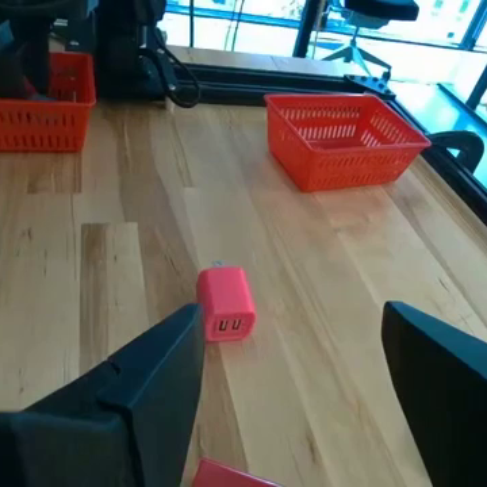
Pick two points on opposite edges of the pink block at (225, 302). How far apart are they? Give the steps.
True size ~ 5.0 cm
Edge pixels: (217, 267), (234, 339)
Apparent size = sqrt((234 - 217)**2 + (339 - 267)**2) = 74 px
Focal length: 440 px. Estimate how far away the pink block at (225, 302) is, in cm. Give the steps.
Depth = focal length * true size / apparent size = 440 * 5.0 / 74 = 29.7 cm
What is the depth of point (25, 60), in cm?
39.7
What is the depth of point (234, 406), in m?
0.270
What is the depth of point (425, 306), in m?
0.367
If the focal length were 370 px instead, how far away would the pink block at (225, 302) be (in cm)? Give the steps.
Depth = focal length * true size / apparent size = 370 * 5.0 / 74 = 25.0 cm
